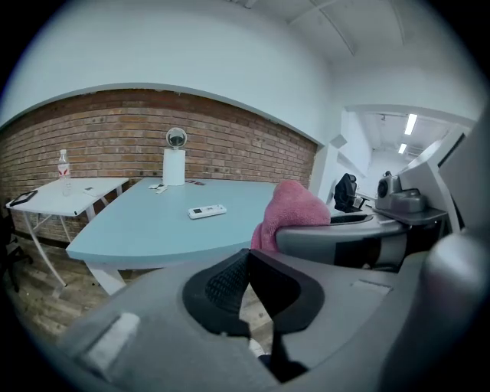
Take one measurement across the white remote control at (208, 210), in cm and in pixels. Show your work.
Actual size: about 13.1 cm
Endpoints: (188, 214), (226, 208)
Size in the image = sqrt((226 - 188)^2 + (214 - 208)^2) = 38 px
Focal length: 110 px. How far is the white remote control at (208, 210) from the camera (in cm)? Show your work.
Depth = focal length * actual size / size in the image = 110 * 13.1 / 38 = 37.9 cm
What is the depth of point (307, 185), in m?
1.71
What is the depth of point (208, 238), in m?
0.27
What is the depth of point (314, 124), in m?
1.24
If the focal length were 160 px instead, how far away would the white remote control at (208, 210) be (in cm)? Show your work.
Depth = focal length * actual size / size in the image = 160 * 13.1 / 38 = 55.2 cm
